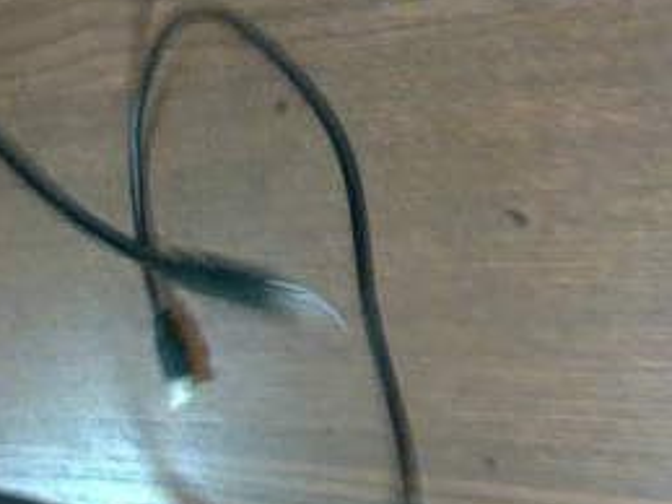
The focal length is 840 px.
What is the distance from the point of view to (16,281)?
296 millimetres

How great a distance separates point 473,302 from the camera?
0.238 m

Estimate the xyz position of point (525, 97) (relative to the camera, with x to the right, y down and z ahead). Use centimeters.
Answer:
(4.8, -3.9, 21.8)

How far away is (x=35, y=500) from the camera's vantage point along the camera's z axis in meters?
0.323

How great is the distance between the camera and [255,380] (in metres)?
0.271

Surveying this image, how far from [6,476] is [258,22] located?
0.683 ft

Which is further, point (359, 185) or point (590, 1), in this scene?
point (359, 185)

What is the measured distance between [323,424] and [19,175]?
132 millimetres

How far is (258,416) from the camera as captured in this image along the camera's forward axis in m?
0.274

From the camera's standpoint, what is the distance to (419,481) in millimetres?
260

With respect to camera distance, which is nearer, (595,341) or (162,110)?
(595,341)

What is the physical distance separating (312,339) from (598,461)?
8.9cm

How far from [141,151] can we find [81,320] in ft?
0.222

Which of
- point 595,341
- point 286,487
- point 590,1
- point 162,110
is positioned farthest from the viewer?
point 286,487

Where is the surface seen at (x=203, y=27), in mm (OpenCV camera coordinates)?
(-38, -65, 244)

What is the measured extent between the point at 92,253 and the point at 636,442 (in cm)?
17.9

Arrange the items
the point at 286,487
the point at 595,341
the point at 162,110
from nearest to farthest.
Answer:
the point at 595,341 < the point at 162,110 < the point at 286,487

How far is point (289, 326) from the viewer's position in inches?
10.27

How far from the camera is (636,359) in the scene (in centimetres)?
22.6

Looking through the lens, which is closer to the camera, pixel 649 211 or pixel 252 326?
pixel 649 211

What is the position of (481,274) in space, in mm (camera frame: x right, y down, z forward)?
(40, 6, 234)

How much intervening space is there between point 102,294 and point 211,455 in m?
0.066

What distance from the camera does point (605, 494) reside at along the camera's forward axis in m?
0.239
